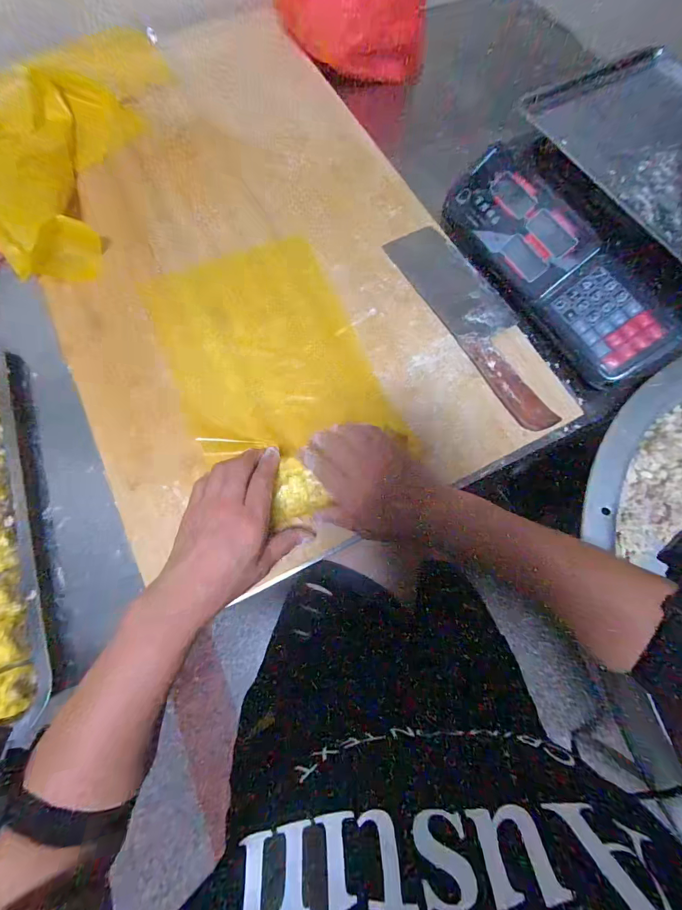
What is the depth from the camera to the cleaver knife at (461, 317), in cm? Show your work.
Edge pixels: (409, 234), (557, 424)
True span parallel to the image plane: about 28.1 cm
Span in pixels = sqrt((557 - 409)^2 + (424 - 234)^2) = 241 px
Focal length: about 370 px
Distance from the camera = focal length * true span / span in pixels = 370 * 28.1 / 241 = 43.1 cm
